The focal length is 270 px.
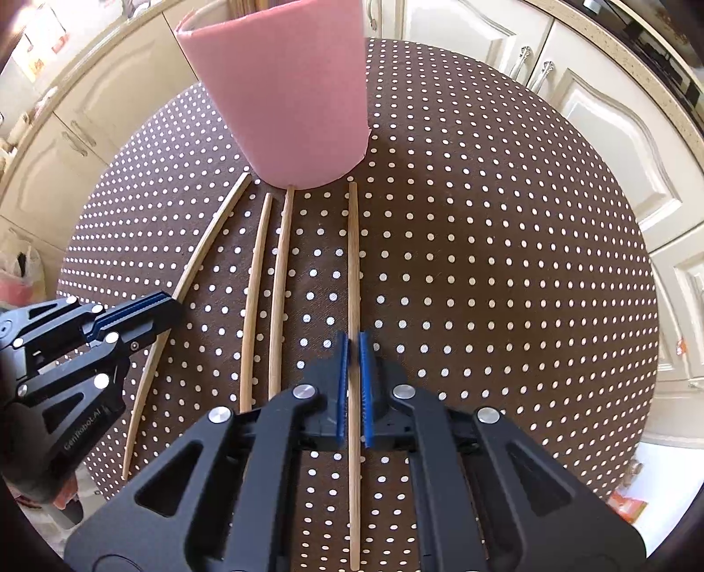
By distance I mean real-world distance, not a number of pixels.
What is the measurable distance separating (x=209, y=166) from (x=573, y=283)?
252mm

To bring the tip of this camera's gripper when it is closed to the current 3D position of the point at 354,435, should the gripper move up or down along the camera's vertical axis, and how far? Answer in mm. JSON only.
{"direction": "down", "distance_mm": 42}

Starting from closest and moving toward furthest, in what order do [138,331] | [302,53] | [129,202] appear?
[302,53] < [138,331] < [129,202]

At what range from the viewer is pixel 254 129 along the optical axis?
105mm

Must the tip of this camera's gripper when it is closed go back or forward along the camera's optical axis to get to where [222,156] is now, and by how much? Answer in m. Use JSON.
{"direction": "forward", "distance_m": 0.035}

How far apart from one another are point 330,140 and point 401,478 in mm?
172

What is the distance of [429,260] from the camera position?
0.135m

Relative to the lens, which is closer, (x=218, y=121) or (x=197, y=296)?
(x=197, y=296)

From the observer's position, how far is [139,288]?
0.460ft

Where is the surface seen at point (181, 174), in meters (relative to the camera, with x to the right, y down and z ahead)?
(-0.129, -0.073, 0.164)

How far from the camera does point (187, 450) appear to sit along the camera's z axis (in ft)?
0.160

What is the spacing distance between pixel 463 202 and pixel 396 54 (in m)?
0.171

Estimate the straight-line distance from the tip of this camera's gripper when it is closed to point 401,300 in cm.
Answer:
3.1

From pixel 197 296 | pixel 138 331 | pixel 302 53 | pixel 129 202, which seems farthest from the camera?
pixel 129 202

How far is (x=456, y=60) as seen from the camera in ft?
0.609

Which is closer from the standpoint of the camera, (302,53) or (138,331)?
(302,53)

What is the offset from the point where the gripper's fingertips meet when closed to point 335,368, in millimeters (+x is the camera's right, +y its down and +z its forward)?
(-8, -1, -37)

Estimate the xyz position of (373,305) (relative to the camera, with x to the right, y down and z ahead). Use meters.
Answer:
(0.010, 0.017, 0.130)

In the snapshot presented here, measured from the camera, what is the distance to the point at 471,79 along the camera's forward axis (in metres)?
0.177

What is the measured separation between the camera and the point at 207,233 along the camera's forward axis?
14.4 cm

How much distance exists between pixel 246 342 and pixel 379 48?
27.2 cm

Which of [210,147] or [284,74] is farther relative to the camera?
[210,147]

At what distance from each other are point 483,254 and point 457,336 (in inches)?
1.82

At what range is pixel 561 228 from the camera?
0.135 m

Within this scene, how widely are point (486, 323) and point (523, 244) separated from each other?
0.053 meters

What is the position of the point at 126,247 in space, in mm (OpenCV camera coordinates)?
(-172, -18, 150)

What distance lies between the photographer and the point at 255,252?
0.139m
